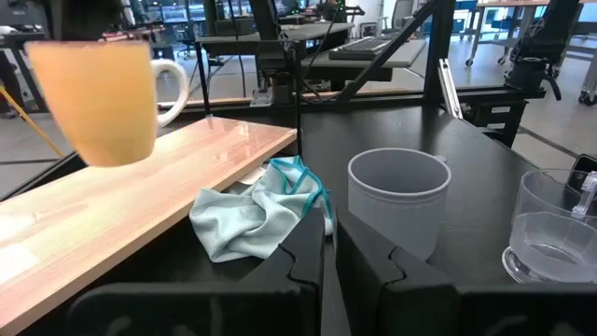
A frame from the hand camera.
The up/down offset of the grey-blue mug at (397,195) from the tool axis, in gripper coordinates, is 40 mm down.
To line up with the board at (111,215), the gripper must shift left.
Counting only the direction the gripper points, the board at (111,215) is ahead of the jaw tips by 177 mm.
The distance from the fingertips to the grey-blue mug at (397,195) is 135 mm.
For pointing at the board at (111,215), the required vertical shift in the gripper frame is down.
